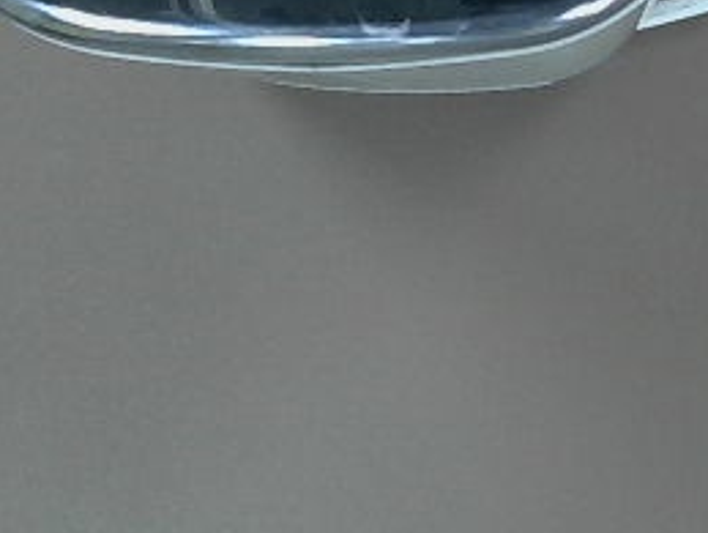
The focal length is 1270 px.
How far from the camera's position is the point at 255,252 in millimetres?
413

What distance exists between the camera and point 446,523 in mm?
411

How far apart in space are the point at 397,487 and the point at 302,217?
0.300ft

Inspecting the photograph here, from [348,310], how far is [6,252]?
0.367 feet

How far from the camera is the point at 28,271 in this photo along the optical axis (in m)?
0.426

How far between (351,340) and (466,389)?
0.130 ft

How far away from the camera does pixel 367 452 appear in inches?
16.26

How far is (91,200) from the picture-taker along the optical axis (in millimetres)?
420

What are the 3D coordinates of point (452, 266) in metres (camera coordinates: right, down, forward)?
(0.031, 0.000, 0.402)

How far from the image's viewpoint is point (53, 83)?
0.418 metres

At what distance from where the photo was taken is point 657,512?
399mm

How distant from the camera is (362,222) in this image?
15.97 inches

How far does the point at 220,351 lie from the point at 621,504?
137 millimetres

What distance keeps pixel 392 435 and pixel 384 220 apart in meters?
0.069

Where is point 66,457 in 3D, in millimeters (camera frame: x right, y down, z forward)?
(-91, 61, 430)

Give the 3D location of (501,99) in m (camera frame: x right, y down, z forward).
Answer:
(0.046, -0.052, 0.394)

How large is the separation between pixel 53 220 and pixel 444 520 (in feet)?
0.517

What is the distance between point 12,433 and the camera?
1.419ft
